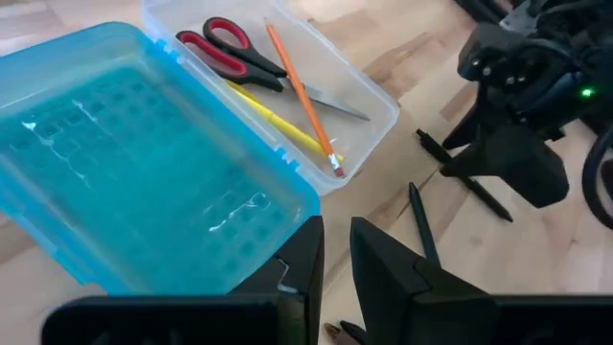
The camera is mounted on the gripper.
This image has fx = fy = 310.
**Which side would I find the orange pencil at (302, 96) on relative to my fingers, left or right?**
left

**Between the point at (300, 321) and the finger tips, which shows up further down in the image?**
the point at (300, 321)

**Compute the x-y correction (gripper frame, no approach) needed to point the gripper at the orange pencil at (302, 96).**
left: 0.018 m and up: 0.024 m

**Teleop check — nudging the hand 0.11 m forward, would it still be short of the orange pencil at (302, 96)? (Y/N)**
Y

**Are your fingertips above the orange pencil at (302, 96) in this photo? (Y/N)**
N

